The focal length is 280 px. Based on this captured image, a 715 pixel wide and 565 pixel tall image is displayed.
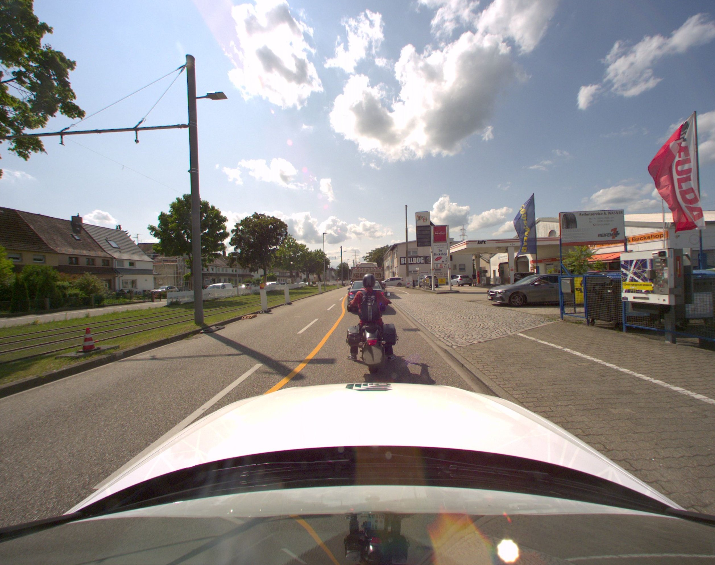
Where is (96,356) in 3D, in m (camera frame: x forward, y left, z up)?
(6.09, 5.59, -1.57)

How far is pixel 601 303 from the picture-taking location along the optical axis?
6797 mm

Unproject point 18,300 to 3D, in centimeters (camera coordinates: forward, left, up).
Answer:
(1934, 2297, -117)

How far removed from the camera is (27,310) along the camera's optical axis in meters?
19.6

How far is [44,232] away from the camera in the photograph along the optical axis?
31.9 metres

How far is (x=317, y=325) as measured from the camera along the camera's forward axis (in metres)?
9.48

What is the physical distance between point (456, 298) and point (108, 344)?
15925mm

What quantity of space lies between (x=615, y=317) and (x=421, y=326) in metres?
4.72

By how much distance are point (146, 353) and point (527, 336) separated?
907 cm

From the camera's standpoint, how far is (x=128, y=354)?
6.66 metres

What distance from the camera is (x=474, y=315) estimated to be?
9.79 meters

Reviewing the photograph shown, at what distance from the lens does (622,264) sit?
5716mm

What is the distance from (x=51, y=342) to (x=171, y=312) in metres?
9.01

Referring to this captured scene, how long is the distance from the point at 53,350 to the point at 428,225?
23926mm

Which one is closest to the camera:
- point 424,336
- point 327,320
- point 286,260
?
point 424,336

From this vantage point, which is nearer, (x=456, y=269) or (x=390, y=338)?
(x=390, y=338)

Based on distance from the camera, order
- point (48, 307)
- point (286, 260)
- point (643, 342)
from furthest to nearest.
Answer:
point (286, 260)
point (48, 307)
point (643, 342)

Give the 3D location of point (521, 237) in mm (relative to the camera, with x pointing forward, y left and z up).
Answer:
(16154, -9769, 2681)

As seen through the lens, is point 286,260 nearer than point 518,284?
No

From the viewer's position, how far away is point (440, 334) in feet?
23.7

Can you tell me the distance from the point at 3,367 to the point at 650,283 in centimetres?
1308

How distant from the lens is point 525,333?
670 cm
